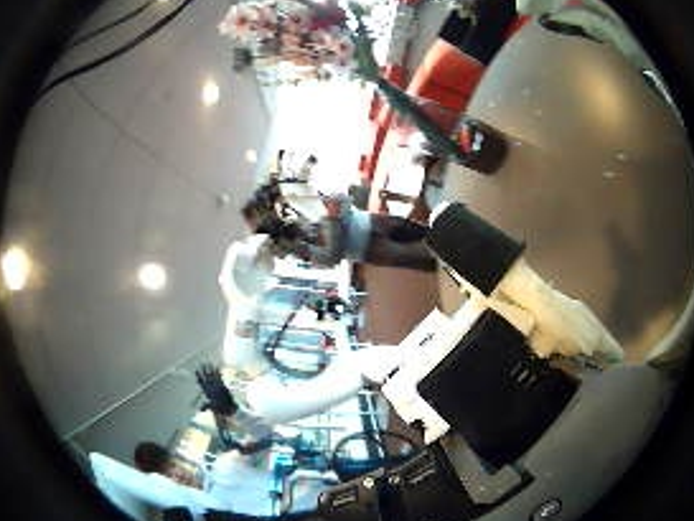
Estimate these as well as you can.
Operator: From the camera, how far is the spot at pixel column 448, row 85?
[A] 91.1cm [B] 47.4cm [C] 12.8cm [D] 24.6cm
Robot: A
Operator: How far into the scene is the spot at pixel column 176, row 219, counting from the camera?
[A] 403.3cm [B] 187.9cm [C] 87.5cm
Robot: B
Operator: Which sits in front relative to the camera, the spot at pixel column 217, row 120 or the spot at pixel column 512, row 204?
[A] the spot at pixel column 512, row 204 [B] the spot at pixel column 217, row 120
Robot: A
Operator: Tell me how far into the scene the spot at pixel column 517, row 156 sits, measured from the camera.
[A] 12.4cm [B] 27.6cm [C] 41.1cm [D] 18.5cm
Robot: B
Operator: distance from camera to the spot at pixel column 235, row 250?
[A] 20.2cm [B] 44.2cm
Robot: B
